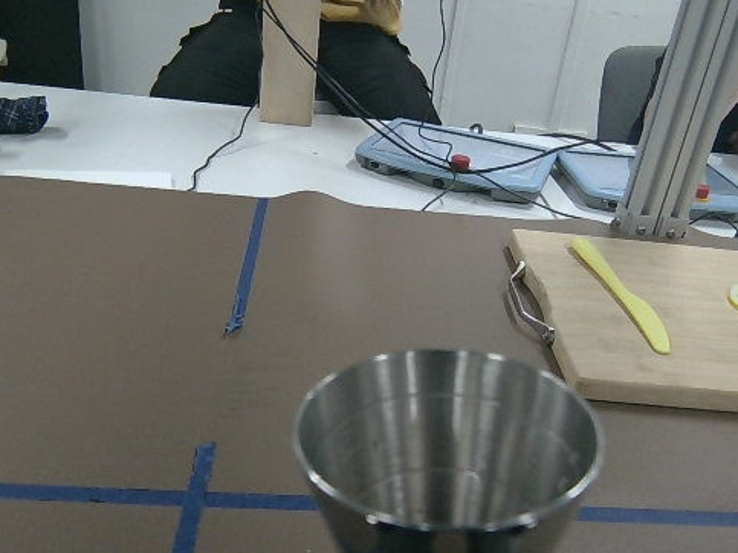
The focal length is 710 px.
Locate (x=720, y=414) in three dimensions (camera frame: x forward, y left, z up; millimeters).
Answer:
(474, -236, -93)

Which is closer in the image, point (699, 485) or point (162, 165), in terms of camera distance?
point (699, 485)

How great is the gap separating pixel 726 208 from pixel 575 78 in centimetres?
166.8

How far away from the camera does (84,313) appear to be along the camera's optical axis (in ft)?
1.636

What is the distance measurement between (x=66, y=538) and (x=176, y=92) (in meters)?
1.203

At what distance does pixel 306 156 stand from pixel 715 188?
663 mm

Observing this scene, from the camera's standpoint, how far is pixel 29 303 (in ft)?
1.650

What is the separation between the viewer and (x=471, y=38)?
2.506 metres

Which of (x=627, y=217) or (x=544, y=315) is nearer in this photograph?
(x=544, y=315)

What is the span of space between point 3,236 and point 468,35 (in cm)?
217.9

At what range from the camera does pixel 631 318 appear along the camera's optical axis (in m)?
0.539

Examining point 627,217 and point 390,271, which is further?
point 627,217

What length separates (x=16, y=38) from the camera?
2234 millimetres

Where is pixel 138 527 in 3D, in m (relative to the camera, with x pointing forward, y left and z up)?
(0.343, 0.110, -0.120)

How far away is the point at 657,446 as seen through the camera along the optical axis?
17.18 inches

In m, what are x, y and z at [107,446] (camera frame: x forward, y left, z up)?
(0.388, 0.141, -0.092)

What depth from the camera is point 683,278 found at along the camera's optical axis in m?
0.612

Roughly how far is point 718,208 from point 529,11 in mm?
1633

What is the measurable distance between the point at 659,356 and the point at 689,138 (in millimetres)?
277

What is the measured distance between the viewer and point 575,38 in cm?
253.3

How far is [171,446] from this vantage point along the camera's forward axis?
1.290 ft

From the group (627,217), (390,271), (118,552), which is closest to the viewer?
(118,552)

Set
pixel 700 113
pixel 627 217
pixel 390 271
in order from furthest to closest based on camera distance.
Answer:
pixel 627 217, pixel 700 113, pixel 390 271
